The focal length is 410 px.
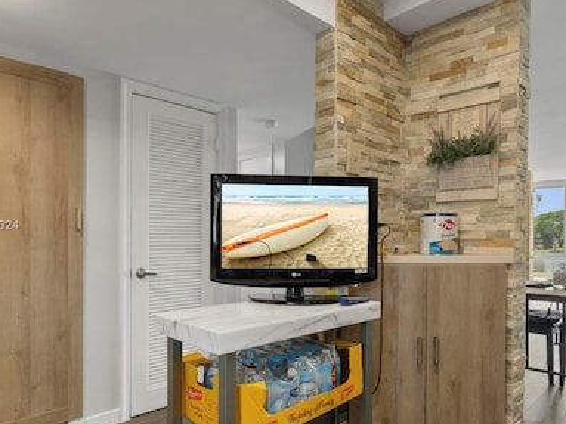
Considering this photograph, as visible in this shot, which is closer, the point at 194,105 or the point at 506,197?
the point at 506,197

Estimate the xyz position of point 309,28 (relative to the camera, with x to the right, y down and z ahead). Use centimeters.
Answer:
(14, -93, 212)

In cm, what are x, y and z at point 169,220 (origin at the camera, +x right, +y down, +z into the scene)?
(-83, 7, 308)

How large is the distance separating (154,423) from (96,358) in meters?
0.58

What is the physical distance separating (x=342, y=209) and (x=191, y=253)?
1.73 meters

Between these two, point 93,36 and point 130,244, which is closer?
point 93,36

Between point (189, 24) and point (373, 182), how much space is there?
1284 mm

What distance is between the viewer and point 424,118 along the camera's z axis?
2387 mm

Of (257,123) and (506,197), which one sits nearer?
(506,197)

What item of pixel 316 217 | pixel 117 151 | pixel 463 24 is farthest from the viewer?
pixel 117 151

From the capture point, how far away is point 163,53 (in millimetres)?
2564

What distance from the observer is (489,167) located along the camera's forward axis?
2.07m

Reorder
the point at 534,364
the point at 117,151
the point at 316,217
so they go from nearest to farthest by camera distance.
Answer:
the point at 316,217 < the point at 117,151 < the point at 534,364

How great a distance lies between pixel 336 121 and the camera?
79.1 inches

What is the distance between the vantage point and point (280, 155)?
4.84m

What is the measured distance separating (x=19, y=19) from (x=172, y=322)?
5.95 feet

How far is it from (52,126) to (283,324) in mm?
2026

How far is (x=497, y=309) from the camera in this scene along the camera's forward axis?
1939 mm

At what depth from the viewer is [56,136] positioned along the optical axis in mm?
2583

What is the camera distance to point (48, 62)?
2.59 meters

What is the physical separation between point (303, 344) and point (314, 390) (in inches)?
8.5

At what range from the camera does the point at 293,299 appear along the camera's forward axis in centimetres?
176

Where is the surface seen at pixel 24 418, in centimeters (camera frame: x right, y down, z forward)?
(-148, 119, 240)
